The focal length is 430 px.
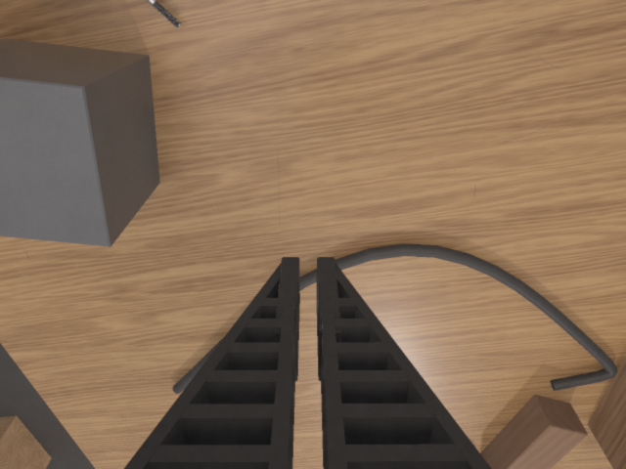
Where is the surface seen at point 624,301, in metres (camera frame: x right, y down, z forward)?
(0.181, 0.039, 0.251)

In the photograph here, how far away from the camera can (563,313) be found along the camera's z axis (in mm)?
257

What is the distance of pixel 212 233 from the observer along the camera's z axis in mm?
232

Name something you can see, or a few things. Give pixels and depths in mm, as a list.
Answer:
- bolt (165, 13): 173 mm
- block (536, 436): 282 mm
- cube (74, 142): 144 mm

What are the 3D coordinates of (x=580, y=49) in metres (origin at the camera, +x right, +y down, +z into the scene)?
(0.112, -0.078, 0.182)

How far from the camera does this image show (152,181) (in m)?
0.205

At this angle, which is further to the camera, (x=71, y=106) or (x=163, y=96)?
(x=163, y=96)

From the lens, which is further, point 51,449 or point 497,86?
point 51,449

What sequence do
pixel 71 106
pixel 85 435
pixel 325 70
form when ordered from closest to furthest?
pixel 71 106 < pixel 325 70 < pixel 85 435

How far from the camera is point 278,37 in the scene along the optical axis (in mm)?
182

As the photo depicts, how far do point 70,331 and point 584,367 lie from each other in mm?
329

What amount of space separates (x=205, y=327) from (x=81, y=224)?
12.6 centimetres

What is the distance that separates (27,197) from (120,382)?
0.184 m

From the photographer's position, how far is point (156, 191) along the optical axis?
8.66 inches

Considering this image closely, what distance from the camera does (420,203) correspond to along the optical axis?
0.725ft

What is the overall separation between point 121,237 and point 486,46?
0.202m

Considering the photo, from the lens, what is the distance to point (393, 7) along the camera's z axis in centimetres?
17.5

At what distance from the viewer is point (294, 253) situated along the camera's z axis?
238 millimetres
